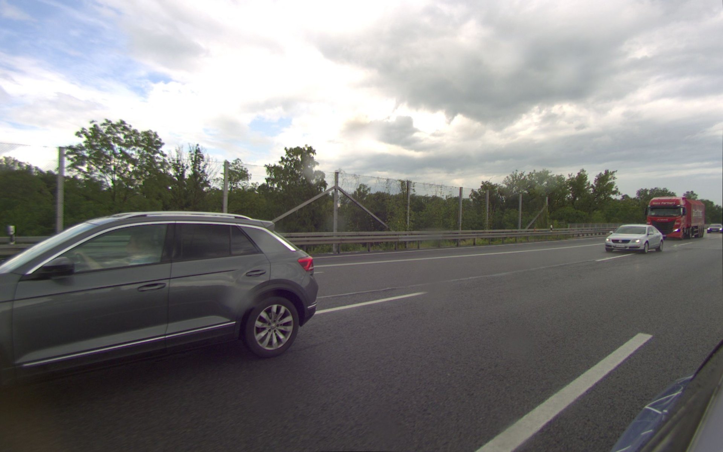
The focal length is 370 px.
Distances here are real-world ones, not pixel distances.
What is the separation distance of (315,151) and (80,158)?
29092 millimetres

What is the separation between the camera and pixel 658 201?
34130mm

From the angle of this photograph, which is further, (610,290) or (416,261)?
(416,261)

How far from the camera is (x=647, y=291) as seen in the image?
8.02 m

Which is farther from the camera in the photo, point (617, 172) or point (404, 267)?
point (617, 172)

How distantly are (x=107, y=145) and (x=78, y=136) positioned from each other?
4953mm

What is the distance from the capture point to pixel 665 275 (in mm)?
10377

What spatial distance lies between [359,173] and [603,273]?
13502mm

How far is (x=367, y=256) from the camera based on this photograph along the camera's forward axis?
49.8 feet

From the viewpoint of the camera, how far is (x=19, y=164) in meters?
68.9

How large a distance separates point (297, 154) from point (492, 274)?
4858 cm

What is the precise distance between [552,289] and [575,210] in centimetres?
7347

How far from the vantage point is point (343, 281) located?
912 cm

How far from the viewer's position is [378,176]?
2253 cm

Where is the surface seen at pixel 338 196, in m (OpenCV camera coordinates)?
(-1.00, -1.34, 20.66)

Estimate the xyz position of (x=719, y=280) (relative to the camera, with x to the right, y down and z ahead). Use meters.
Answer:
(9.31, 1.45, 9.59)

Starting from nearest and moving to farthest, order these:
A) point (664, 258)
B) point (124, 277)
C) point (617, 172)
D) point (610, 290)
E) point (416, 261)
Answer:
point (124, 277) < point (610, 290) < point (416, 261) < point (664, 258) < point (617, 172)

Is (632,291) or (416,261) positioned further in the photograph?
(416,261)

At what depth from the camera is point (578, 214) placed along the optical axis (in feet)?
234

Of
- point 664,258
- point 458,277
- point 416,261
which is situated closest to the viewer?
point 458,277

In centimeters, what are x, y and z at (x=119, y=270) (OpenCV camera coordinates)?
(-208, 41, 327)

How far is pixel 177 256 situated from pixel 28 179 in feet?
275

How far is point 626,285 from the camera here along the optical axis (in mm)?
8776
